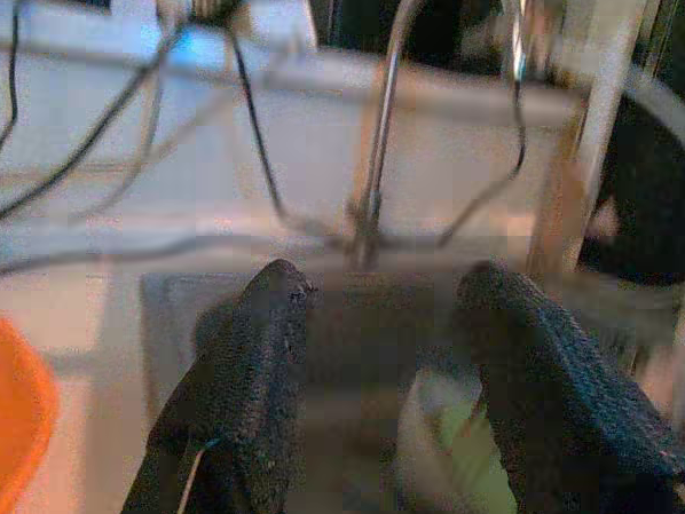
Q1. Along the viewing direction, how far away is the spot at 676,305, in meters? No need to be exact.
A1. 0.54 meters.

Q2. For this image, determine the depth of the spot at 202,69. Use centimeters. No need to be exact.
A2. 46 centimeters.

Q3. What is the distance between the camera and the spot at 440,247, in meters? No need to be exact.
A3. 0.67 meters.

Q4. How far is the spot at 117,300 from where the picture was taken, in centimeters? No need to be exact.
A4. 41 centimeters.

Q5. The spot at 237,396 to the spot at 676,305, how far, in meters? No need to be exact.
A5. 0.63 meters.

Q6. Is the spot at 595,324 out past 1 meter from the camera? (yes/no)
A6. No.

